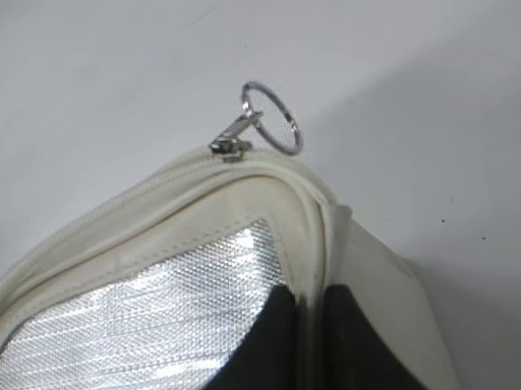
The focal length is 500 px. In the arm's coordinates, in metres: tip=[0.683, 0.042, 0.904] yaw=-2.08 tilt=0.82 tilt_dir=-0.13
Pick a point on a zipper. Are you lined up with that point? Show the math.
Zipper: at (255, 122)
Spot straight below the gripper: (403, 356)
Offset right in the picture ≈ -0.082 m
Offset up in the picture ≈ 0.140 m
Picture right, in the arm's axes = (cos(yaw), sin(yaw)) = (cos(-2.08), sin(-2.08)) = (-0.487, -0.873)
Picture up, in the arm's axes = (-sin(yaw), cos(yaw)) = (0.873, -0.487)
Move = offset right × picture right + offset up × picture up = -0.082 × (-0.487, -0.873) + 0.140 × (0.873, -0.487) = (0.162, 0.003) m
New position = tip + move = (0.683, 0.042) + (0.162, 0.003) = (0.845, 0.045) m
Distance to move = √(0.162² + 0.003²) = 0.162 m
Lined up (within 0.02 m)? 0.162 ≥ 0.02, so no
